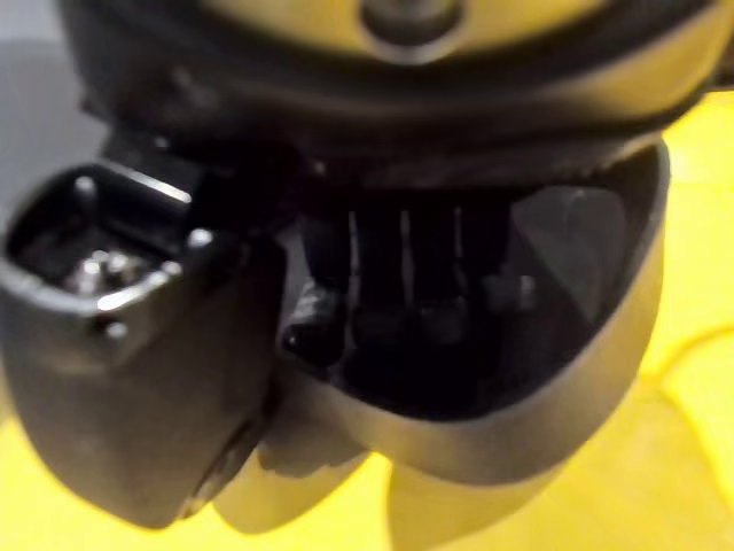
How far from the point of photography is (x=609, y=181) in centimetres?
12.9

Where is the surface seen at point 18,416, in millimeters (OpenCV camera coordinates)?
(-57, 21, 54)

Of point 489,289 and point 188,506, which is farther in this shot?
point 489,289

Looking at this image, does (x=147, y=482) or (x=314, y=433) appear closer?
(x=147, y=482)

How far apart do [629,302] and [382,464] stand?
3.45 inches

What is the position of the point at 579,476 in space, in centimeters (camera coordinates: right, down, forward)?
(5.9, 5.6, 10.0)

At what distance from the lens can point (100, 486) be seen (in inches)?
2.33

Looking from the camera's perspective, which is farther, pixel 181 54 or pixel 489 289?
pixel 489 289

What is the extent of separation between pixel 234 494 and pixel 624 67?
14.1 cm

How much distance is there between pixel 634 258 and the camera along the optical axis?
10.4 cm

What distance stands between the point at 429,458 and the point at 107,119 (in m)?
0.104

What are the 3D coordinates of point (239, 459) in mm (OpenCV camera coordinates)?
(-30, 39, 77)

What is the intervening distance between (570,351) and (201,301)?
103 millimetres

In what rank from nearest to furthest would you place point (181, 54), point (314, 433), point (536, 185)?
point (181, 54)
point (536, 185)
point (314, 433)

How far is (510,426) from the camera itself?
0.093 m

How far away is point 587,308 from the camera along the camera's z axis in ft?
0.369

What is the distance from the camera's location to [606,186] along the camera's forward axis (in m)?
0.130

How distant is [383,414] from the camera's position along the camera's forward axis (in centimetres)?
8.4

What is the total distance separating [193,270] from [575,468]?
115 millimetres

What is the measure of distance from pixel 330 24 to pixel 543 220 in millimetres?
116

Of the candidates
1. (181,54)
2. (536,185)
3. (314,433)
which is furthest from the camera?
(314,433)

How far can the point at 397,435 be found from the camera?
0.090 meters

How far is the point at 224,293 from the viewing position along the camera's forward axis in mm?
55
